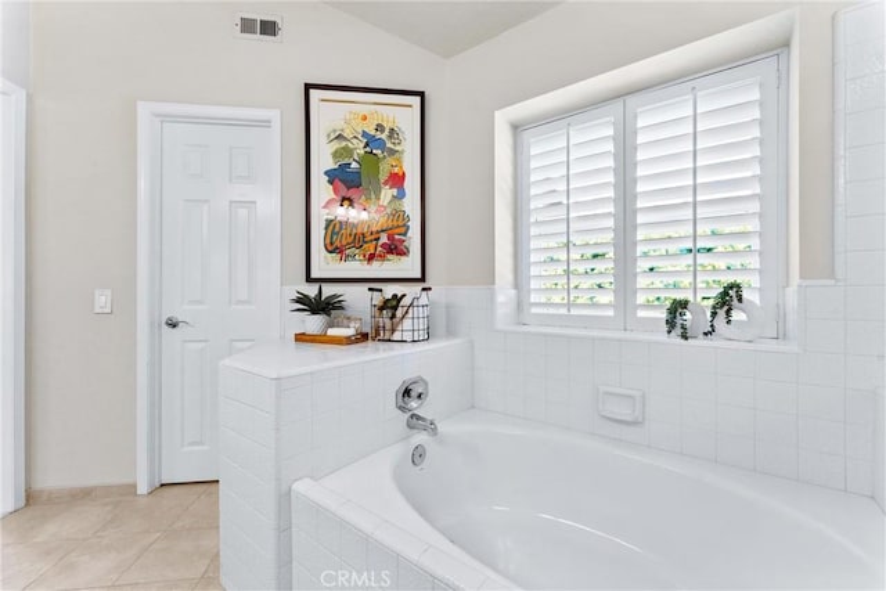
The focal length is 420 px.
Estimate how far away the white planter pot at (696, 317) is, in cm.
161.0
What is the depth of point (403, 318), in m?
1.987
